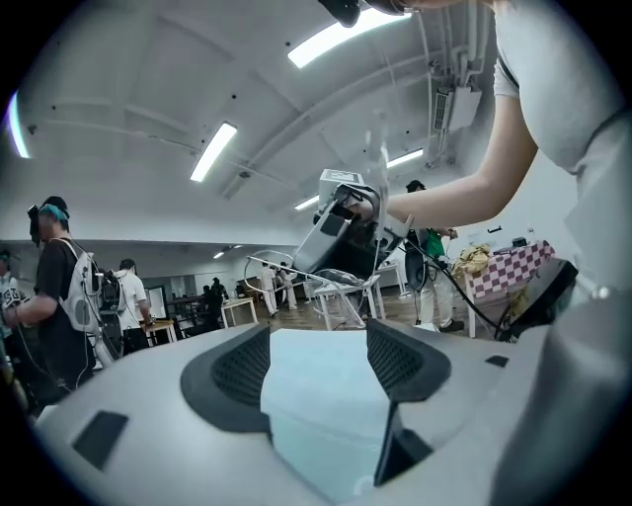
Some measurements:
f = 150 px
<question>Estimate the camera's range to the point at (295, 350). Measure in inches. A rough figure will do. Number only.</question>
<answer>21</answer>
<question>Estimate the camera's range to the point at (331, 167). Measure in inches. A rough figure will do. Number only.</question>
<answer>135</answer>
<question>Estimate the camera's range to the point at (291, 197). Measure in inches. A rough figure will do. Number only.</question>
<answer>167</answer>
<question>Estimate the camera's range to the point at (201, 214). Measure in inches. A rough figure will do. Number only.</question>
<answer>113</answer>
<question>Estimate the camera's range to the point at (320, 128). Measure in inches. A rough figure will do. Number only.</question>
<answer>92</answer>
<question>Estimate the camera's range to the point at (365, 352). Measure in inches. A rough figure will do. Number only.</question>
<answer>17</answer>
